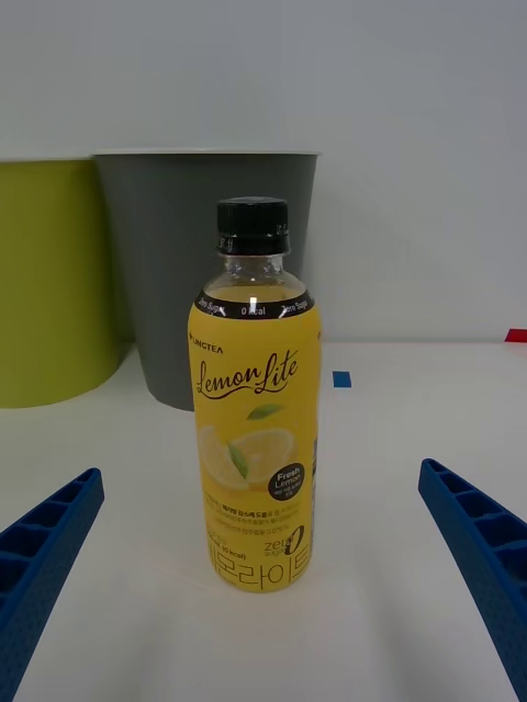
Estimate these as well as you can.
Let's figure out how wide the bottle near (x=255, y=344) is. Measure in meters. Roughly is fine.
It's about 0.06 m across.
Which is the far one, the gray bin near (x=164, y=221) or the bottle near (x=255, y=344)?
It would be the gray bin.
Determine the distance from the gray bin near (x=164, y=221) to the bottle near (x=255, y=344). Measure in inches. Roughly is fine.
It's about 8 in.
